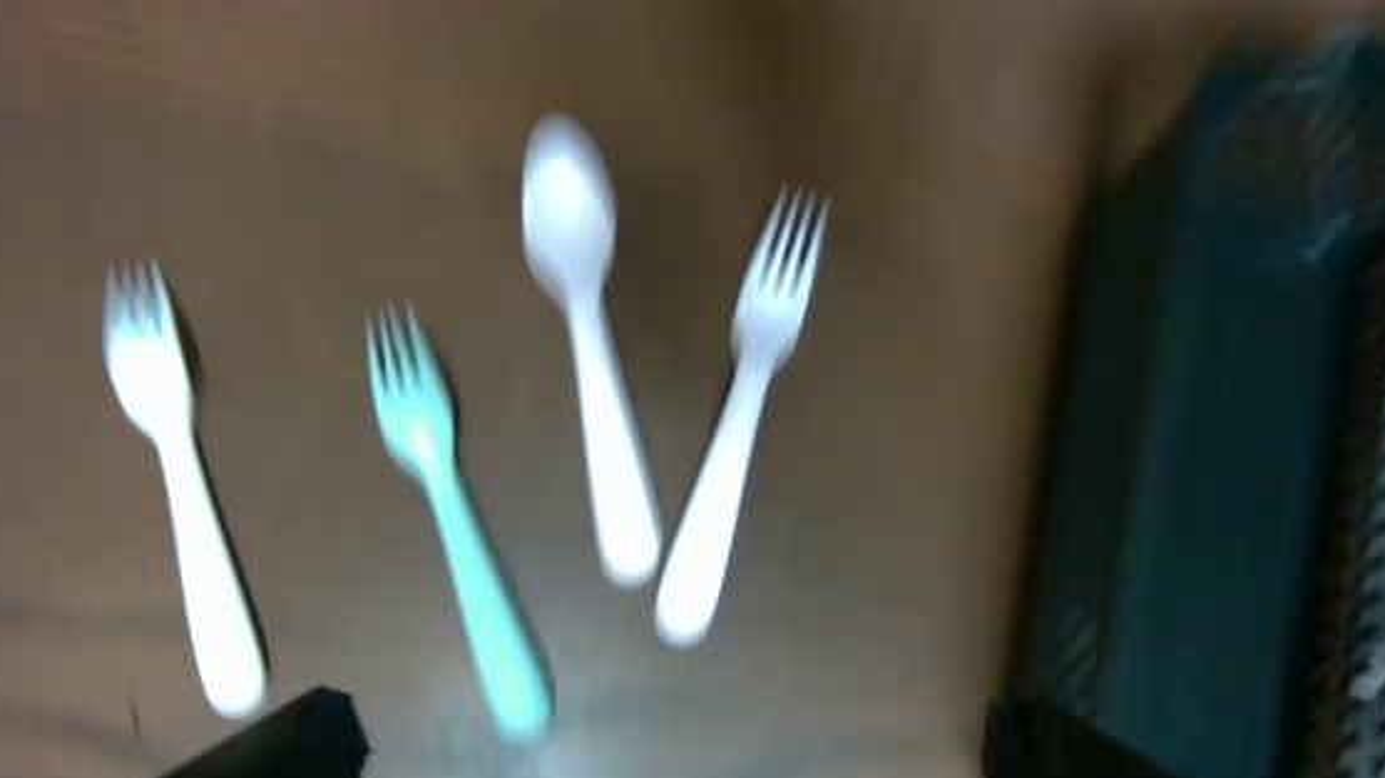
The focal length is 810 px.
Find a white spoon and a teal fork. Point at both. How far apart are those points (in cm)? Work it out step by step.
White spoon: pixel (568, 195), depth ≈ 30.0 cm
Teal fork: pixel (406, 376), depth ≈ 29.4 cm
Difference across the image ≈ 8.9 cm
Depth difference = 30.0 - 29.4 = 0.6 cm
Straight-line distance = √(difference across the image² + depth difference²) = √(8.9² + 0.6²) = 8.9 cm
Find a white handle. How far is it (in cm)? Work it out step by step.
Location: (699, 550)
Opposite edges: (677, 646), (742, 362)
Size in the image = √((742 - 677)² + (646 - 362)²) = 291 px
Actual size ≈ 10.9 cm
Depth = focal length × actual size / size in the image = 810 × 10.9 / 291 = 30.3 cm
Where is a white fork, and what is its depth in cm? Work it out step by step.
Location: (777, 284)
Opposite edges: (678, 644), (802, 195)
Size in the image = √((802 - 678)² + (644 - 195)²) = 466 px
Actual size ≈ 17.6 cm
Depth = focal length × actual size / size in the image = 810 × 17.6 / 466 = 30.6 cm
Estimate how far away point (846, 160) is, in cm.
30.8
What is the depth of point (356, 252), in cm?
30.3
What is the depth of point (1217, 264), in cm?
30.5
